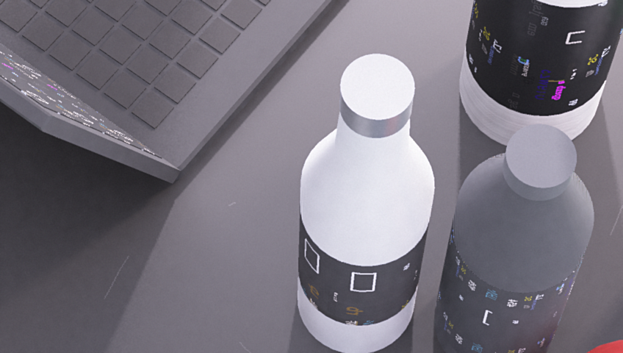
[INFO] less depth (the spot at pixel [597, 101] vs the bottle @ [364, 213]): The bottle @ [364, 213].
[INFO] the spot at pixel [516, 290] compared to the spot at pixel [580, 273], nearer: The spot at pixel [516, 290].
[INFO] the spot at pixel [65, 261] range from camera: 997 mm.
[INFO] the spot at pixel [300, 2] depth (from camera): 1052 mm.
[INFO] depth at the spot at pixel [332, 282]: 902 mm.
[INFO] the spot at pixel [565, 137] distance from viewpoint: 818 mm.
